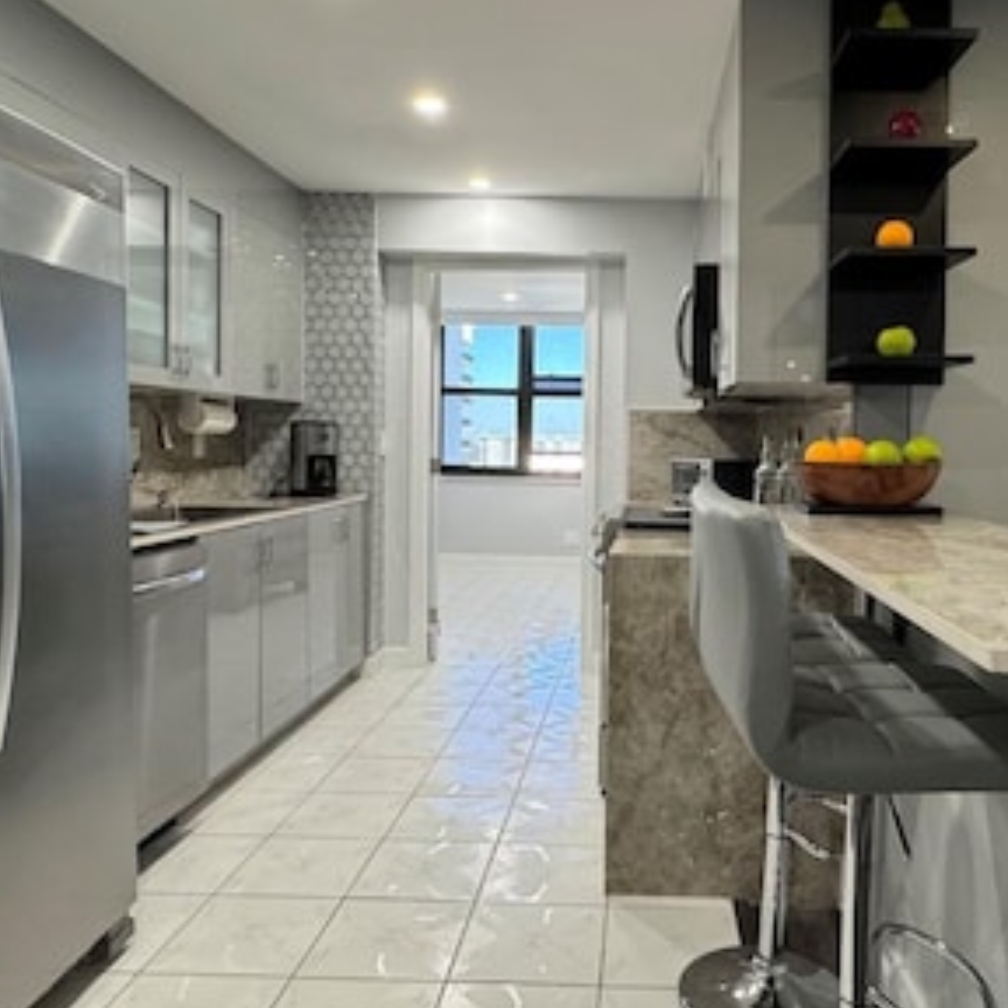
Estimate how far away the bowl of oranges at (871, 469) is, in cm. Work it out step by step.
Edges: (800, 472), (941, 472)
Actual size ~ 34.1 cm
Size in pixels = 941 - 800 = 141 px
Focal length ~ 890 px
Depth = focal length * actual size / size in pixels = 890 * 34.1 / 141 = 215.2 cm
